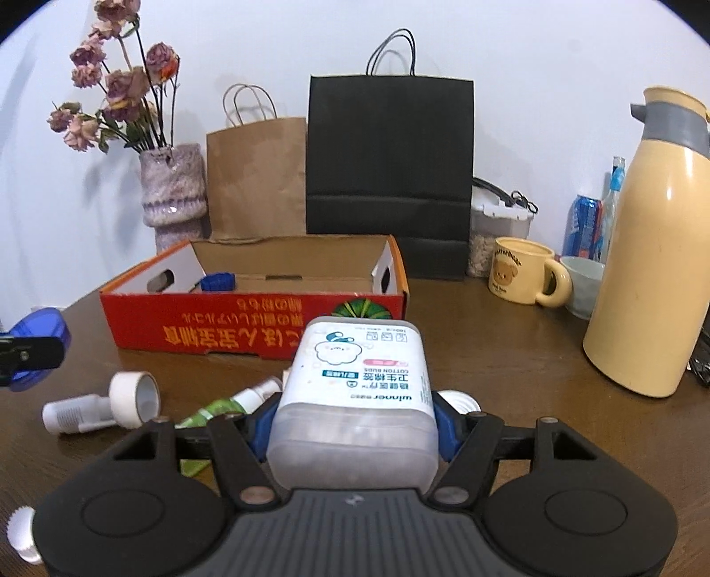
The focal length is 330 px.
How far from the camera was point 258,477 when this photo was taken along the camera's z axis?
6.3cm

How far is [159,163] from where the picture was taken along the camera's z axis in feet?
1.51

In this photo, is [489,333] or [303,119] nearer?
[489,333]

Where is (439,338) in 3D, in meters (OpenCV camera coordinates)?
(0.090, 0.020, 0.350)

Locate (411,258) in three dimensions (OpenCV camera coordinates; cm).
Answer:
(8.7, -9.8, 51.3)

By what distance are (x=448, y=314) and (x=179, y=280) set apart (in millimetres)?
387

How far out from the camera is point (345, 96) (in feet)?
1.37

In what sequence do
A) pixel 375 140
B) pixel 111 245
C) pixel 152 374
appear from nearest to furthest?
pixel 152 374 < pixel 375 140 < pixel 111 245

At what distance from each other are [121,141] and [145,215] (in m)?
0.29

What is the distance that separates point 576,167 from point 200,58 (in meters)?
0.81

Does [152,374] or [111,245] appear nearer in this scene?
[152,374]

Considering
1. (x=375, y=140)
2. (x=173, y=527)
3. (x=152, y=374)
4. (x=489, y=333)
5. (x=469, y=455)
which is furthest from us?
(x=375, y=140)

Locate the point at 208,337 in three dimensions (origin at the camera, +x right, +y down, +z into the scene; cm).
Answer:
(-14.5, 1.7, 30.1)

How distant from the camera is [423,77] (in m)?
0.39

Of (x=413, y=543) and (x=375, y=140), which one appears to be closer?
(x=413, y=543)

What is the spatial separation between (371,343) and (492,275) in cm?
39.2

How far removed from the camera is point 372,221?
0.50m

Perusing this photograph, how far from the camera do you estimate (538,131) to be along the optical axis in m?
0.49

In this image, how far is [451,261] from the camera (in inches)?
19.97

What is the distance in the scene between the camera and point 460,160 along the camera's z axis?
436 millimetres

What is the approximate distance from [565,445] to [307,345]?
107 mm

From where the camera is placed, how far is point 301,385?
0.12m

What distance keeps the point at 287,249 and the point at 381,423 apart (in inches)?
16.72
